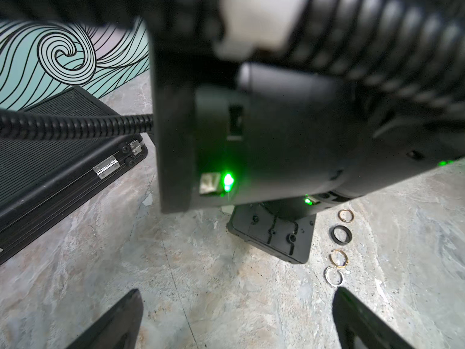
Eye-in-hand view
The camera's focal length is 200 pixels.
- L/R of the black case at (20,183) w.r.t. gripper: Left
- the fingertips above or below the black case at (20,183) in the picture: Below
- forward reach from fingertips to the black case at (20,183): 6.5in
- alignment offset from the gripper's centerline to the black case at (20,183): Left: 10.8in, down: 1.3in
